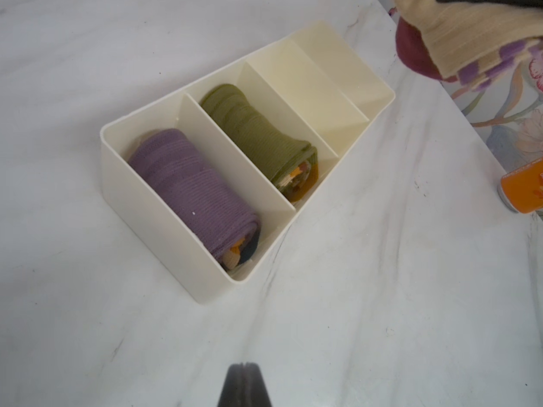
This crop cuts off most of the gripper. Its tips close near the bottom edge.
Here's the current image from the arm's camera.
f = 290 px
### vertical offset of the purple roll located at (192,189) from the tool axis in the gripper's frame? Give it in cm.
1.7 centimetres up.

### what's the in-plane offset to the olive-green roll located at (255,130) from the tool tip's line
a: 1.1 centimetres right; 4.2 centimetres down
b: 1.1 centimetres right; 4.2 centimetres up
b

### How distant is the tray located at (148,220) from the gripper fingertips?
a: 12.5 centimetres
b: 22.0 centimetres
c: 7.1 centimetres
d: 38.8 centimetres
a

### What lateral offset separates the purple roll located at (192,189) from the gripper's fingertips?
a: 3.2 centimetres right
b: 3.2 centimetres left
b

